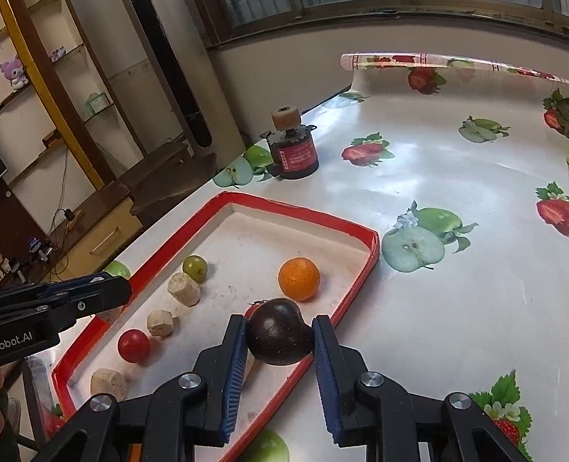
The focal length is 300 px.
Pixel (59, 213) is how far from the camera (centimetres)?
about 164.3 centimetres
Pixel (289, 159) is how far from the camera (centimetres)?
about 37.2 centimetres
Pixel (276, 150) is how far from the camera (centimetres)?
about 37.0 centimetres
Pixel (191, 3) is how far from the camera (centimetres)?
about 152.0 centimetres
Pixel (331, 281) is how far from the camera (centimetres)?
about 25.5 centimetres
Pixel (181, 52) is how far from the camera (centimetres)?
about 154.3 centimetres
